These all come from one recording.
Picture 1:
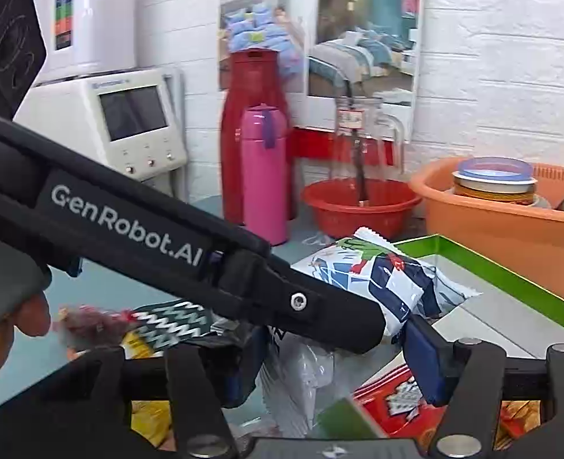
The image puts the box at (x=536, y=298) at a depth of 327 mm.
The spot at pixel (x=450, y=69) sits 611 mm from the camera.
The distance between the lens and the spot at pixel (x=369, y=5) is 620 mm.
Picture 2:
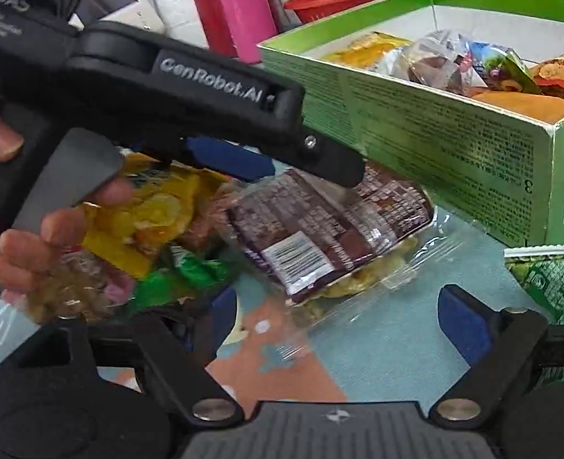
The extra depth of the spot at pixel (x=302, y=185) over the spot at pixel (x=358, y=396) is 58 mm.
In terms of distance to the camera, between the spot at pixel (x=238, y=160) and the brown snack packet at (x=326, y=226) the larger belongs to the spot at pixel (x=238, y=160).
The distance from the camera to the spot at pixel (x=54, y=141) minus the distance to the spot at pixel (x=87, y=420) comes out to 99 mm.
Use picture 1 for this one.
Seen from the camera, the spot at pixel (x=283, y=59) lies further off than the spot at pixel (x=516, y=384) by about 650 mm.
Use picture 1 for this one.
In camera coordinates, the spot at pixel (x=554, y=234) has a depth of 370 mm.
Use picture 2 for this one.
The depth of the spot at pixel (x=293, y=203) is 197 mm.
